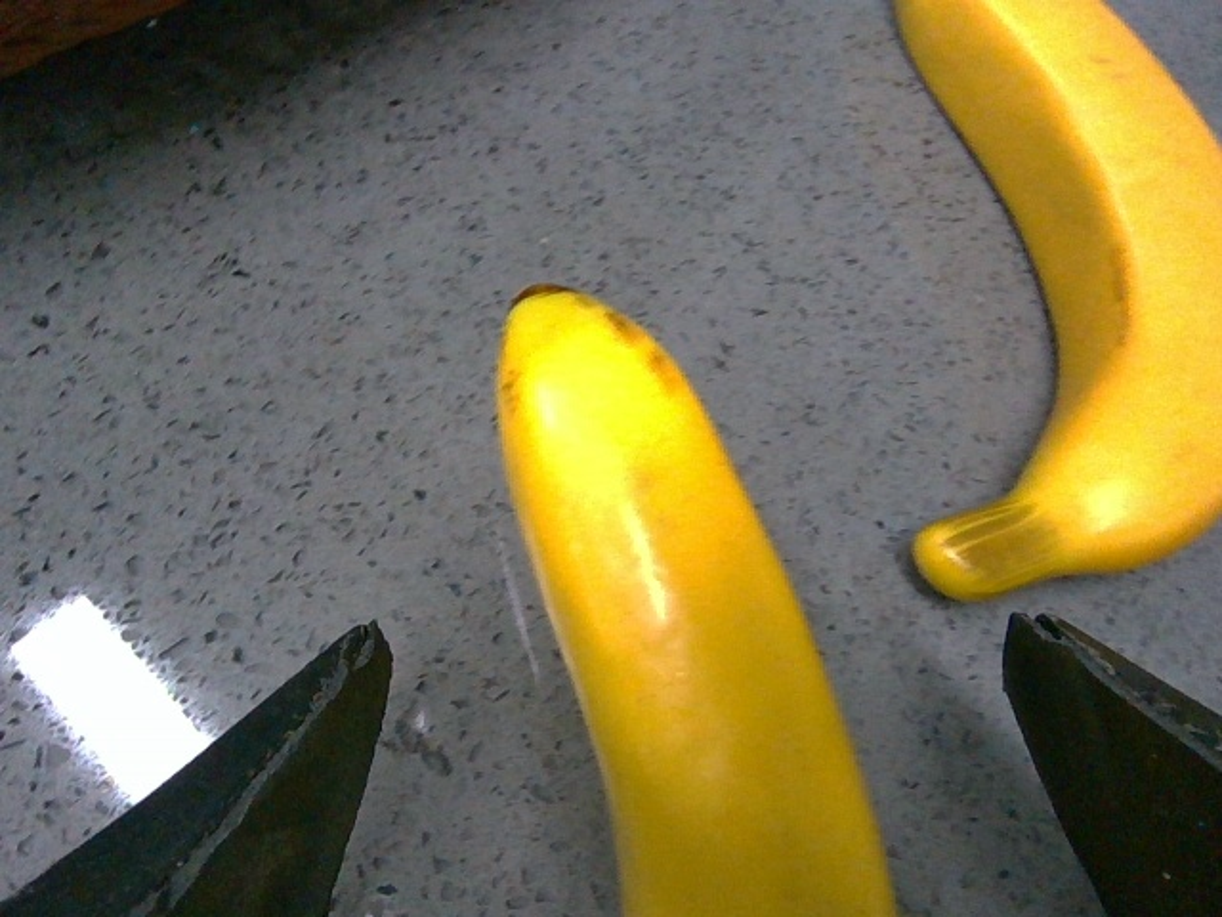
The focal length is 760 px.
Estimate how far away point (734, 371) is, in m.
0.17
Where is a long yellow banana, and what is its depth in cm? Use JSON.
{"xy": [736, 791], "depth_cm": 9.6}
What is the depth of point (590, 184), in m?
0.18
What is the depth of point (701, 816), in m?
0.10
